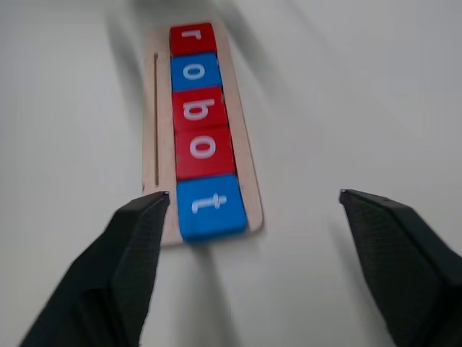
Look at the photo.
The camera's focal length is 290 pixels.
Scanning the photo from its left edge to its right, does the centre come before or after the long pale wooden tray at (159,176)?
after
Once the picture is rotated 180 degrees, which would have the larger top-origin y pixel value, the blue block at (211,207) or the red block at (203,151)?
the red block
